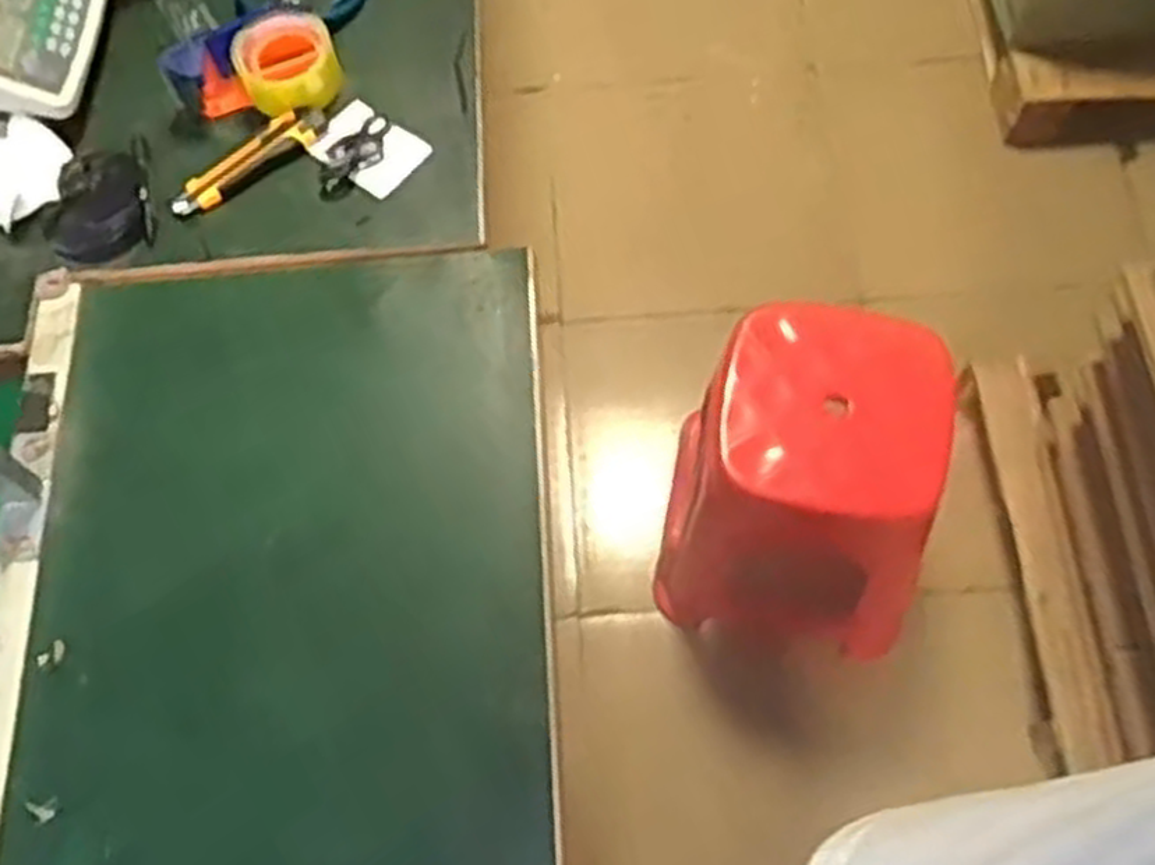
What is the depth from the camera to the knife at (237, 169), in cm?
95.2
